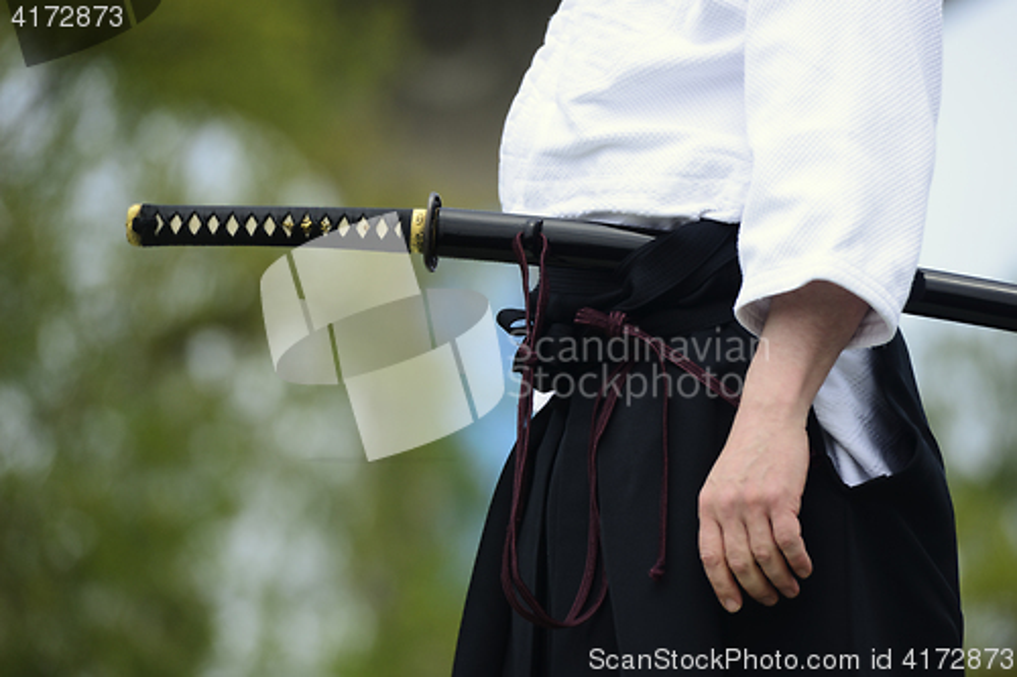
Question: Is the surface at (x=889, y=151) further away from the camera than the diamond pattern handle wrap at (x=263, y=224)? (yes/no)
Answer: No.

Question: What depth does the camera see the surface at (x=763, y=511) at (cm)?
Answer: Approx. 86.5 centimetres.

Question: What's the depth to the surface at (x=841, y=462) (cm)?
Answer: Approx. 94.1 centimetres.

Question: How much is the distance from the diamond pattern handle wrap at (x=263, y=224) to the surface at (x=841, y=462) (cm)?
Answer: Approx. 51.5 centimetres.

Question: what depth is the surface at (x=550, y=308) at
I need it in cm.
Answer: Approx. 105.3 centimetres.

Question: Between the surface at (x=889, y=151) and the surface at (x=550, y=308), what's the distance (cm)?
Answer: Approx. 30.3 centimetres.

